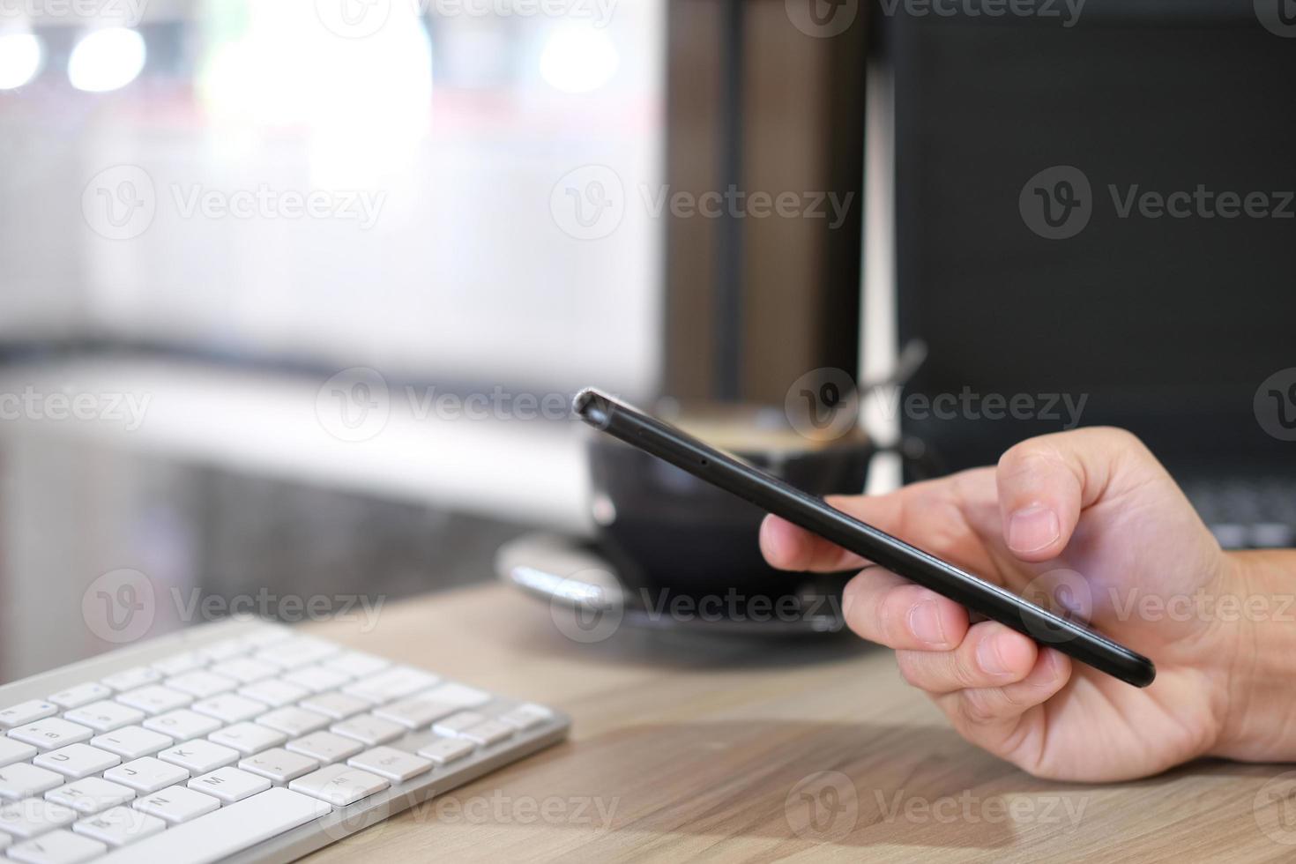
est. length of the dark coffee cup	100 mm
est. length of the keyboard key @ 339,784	27 mm
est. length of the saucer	125 mm
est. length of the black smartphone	169 mm
